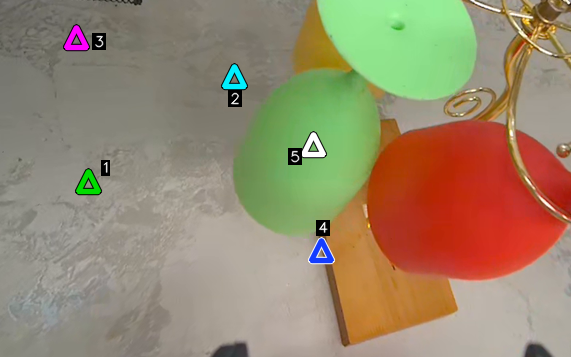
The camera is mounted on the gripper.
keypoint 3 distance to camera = 0.567 meters
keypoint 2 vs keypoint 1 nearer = keypoint 1
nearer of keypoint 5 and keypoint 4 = keypoint 5
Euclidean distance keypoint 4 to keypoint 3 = 0.339 meters
